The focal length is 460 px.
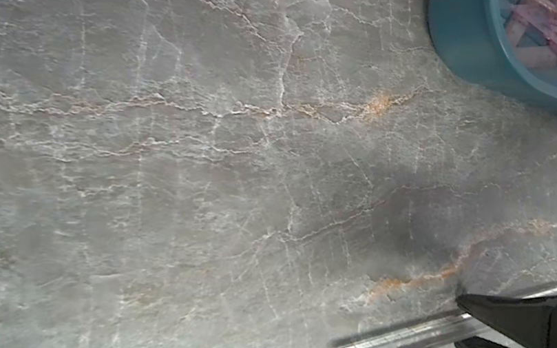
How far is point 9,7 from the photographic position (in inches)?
7.76

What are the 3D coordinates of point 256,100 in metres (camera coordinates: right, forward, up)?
(-0.010, 0.238, 0.036)

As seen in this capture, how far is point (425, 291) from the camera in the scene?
289 millimetres

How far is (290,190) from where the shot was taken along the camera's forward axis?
0.818 ft

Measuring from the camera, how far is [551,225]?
1.086 ft

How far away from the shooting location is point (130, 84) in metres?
0.216

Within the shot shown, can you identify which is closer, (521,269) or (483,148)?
(483,148)

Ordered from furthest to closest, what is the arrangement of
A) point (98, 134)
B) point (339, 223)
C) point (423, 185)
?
point (423, 185)
point (339, 223)
point (98, 134)

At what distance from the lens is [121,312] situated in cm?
22.5

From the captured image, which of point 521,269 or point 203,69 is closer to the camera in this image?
point 203,69

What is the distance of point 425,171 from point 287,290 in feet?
0.353

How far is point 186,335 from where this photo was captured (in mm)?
237

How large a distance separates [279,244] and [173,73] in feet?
0.320

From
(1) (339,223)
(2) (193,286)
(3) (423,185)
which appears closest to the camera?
(2) (193,286)

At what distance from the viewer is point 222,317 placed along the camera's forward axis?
24.2 centimetres

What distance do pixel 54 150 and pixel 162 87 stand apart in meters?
0.050

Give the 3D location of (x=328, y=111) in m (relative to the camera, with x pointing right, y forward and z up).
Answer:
(0.029, 0.254, 0.033)

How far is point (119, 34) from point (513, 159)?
0.261 meters

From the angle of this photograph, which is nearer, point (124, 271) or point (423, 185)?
point (124, 271)

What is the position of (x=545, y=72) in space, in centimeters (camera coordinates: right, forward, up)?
(19.6, 31.3, 6.9)

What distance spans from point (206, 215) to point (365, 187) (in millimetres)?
92

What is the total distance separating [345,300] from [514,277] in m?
0.138

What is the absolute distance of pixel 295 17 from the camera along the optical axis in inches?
9.54
